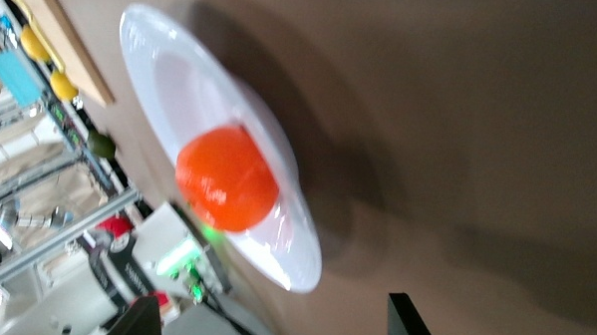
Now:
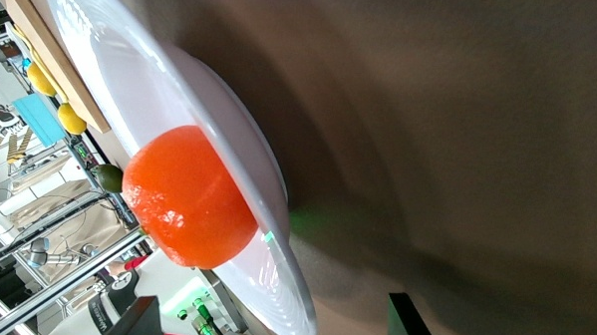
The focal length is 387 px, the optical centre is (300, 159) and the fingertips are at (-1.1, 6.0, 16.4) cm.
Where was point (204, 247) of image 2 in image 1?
[238, 218]
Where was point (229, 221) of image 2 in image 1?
[258, 199]
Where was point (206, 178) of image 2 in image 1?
[246, 165]
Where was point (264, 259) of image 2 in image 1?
[277, 227]
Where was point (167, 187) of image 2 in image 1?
[215, 173]
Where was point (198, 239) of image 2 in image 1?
[235, 212]
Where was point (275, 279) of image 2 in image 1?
[289, 243]
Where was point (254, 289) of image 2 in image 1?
[267, 251]
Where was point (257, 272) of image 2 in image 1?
[270, 237]
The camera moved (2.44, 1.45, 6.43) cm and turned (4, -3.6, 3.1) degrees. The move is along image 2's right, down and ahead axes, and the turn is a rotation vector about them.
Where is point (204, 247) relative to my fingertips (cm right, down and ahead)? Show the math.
In image 1: (238, 218)
Lens distortion: small
Without the rotation = (238, 218) rotated by (-4, 3.6, -3.1) degrees = (266, 248)
Parallax in x = 266 − 204 = 62 px
Pixels from centre = 266 − 300 = -34 px
Depth = (focal length × move right − pixels from centre × move ahead) ÷ parallax = (387 × 2.44 − (-34) × 6.43) ÷ 62 = (944.28 − (-218.62)) ÷ 62 = 1162.9 ÷ 62 = 18.8 cm
Right of the camera = (x − centre x) × depth ÷ focal length = (204 − 300) × 18.8 ÷ 387 = -4.7 cm
Down from the camera = (y − centre y) × depth ÷ focal length = (247 − 159) × 18.8 ÷ 387 = 4.3 cm
From the fingertips = (right, down, depth) − fingertips = (-4.7, 4.3, 18.8) − (-1.1, 6.0, 16.4) = (-3.6, -1.7, 2.4) cm
Between the fingers? no
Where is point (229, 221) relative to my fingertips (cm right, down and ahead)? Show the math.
In image 1: (258, 199)
Lens distortion: small
Without the rotation = (258, 199) rotated by (-4, 3.6, -3.1) degrees = (285, 228)
Parallax in x = 285 − 229 = 56 px
Pixels from centre = 285 − 300 = -15 px
Depth = (focal length × move right − pixels from centre × move ahead) ÷ parallax = (387 × 2.44 − (-15) × 6.43) ÷ 56 = (944.28 − (-96.45)) ÷ 56 = 1040.73 ÷ 56 = 18.6 cm
Right of the camera = (x − centre x) × depth ÷ focal length = (229 − 300) × 18.6 ÷ 387 = -3.4 cm
Down from the camera = (y − centre y) × depth ÷ focal length = (221 − 159) × 18.6 ÷ 387 = 3.0 cm
From the fingertips = (right, down, depth) − fingertips = (-3.4, 3.0, 18.6) − (-1.1, 6.0, 16.4) = (-2.3, -3.0, 2.2) cm
Between the fingers? no
